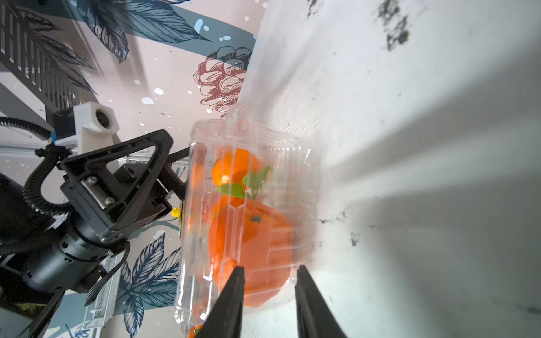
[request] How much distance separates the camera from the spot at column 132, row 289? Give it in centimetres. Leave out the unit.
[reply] 69.8
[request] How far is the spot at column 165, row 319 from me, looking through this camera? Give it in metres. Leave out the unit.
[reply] 0.706
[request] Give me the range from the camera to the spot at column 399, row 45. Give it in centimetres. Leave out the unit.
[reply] 9.1
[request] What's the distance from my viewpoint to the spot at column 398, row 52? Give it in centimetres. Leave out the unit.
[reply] 9.0
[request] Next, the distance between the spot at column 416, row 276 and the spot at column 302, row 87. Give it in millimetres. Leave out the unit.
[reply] 151
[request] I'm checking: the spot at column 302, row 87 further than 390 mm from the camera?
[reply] no
